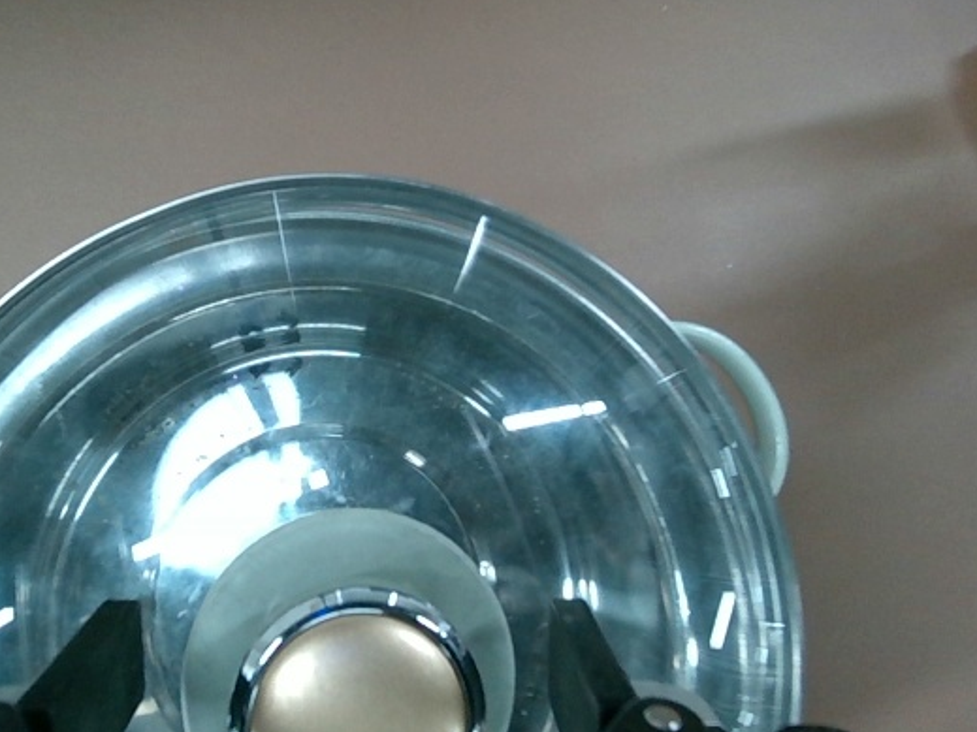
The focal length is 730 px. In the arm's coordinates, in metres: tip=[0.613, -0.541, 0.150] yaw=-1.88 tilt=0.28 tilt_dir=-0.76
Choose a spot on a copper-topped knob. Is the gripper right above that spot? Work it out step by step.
Copper-topped knob: pixel (352, 708)
Spot straight below the gripper: (346, 618)
Offset right in the picture ≈ 0.000 m
Offset up in the picture ≈ -0.012 m
Picture right, in the arm's axes = (cos(yaw), sin(yaw)) = (cos(-1.88), sin(-1.88)) = (-0.304, -0.953)
Picture up, in the arm's axes = (-sin(yaw), cos(yaw)) = (0.953, -0.304)
Move = offset right * picture right + offset up * picture up = 0.000 * (-0.304, -0.953) + (-0.012) * (0.953, -0.304) = (-0.011, 0.004) m
New position = tip + move = (0.613, -0.541) + (-0.011, 0.004) = (0.602, -0.537) m
Distance to move = sqrt((-0.011)^2 + 0.004^2) = 0.012 m
Lined up (within 0.02 m)? 0.012 < 0.02, so yes
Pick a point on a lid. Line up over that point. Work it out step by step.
Lid: pixel (349, 373)
Spot straight below the gripper: (346, 618)
Offset right in the picture ≈ 0.003 m
Offset up in the picture ≈ 0.059 m
Picture right, in the arm's axes = (cos(yaw), sin(yaw)) = (cos(-1.88), sin(-1.88)) = (-0.304, -0.953)
Picture up, in the arm's axes = (-sin(yaw), cos(yaw)) = (0.953, -0.304)
Move = offset right * picture right + offset up * picture up = 0.003 * (-0.304, -0.953) + 0.059 * (0.953, -0.304) = (0.055, -0.021) m
New position = tip + move = (0.613, -0.541) + (0.055, -0.021) = (0.668, -0.562) m
Distance to move = sqrt(0.055^2 + (-0.021)^2) = 0.059 m
Lined up to begin with (within 0.02 m)? 0.059 >= 0.02, so no
